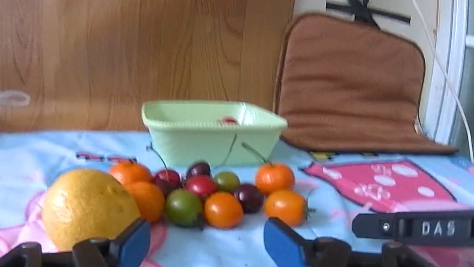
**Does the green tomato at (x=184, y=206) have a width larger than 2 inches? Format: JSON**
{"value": false}

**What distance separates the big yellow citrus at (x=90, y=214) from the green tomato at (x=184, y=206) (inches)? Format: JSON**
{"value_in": 3.4}

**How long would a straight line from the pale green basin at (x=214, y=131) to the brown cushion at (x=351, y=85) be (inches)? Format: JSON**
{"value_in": 14.8}

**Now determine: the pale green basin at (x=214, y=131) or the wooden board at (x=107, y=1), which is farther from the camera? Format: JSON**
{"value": "wooden board"}

